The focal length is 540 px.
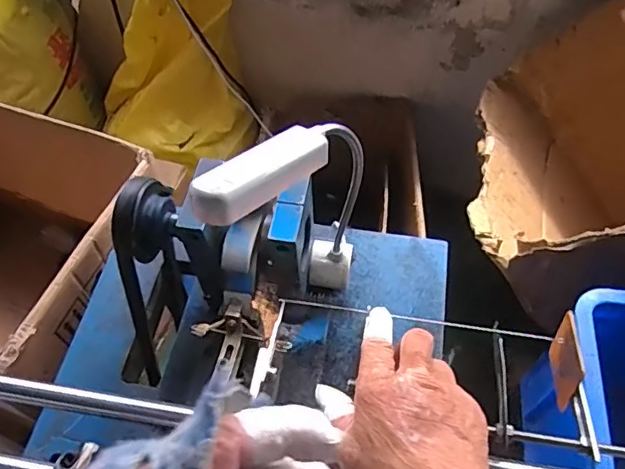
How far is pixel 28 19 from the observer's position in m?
0.99

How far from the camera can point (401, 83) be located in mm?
1091

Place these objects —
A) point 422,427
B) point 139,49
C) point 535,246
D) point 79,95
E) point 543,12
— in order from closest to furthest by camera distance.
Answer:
point 422,427 → point 535,246 → point 543,12 → point 139,49 → point 79,95

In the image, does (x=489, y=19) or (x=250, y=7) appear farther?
(x=250, y=7)

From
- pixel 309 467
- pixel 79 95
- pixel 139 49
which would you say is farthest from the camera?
pixel 79 95

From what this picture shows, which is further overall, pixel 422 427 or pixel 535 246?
pixel 535 246

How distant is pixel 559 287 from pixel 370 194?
23.37 inches

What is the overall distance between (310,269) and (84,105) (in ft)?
3.12

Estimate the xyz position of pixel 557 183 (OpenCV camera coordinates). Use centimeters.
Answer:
(45.7, -9.4, 101.5)

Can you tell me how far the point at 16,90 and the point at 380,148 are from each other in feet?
2.39

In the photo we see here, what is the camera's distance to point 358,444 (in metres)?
0.29

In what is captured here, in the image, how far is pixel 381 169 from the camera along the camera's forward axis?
3.876 ft

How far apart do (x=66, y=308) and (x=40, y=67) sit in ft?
2.22

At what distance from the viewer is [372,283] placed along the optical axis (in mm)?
512

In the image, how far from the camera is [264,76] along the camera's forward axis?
3.727 ft

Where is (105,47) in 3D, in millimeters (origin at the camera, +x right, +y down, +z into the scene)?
(-443, -400, 1164)

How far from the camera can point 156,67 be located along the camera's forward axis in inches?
41.80

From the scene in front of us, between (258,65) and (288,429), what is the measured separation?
1.04 meters

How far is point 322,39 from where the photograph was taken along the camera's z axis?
3.496ft

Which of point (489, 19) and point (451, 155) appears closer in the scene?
point (489, 19)

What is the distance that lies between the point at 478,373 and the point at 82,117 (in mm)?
1027

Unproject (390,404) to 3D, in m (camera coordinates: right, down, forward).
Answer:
(0.041, 0.090, 0.290)

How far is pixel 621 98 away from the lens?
0.97 m
